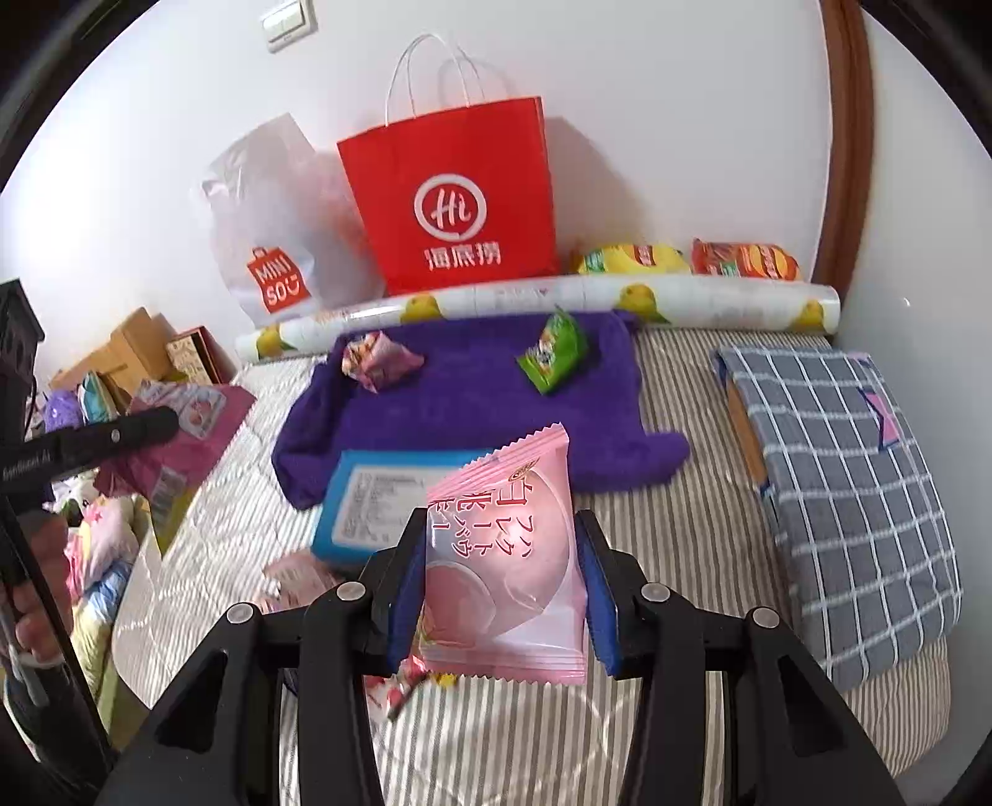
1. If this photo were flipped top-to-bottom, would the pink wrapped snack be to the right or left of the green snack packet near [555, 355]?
left
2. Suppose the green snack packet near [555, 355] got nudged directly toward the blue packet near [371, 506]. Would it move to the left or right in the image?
left
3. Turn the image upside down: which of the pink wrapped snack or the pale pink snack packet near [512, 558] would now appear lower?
the pink wrapped snack
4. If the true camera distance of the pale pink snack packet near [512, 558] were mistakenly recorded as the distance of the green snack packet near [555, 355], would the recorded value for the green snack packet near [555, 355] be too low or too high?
too low
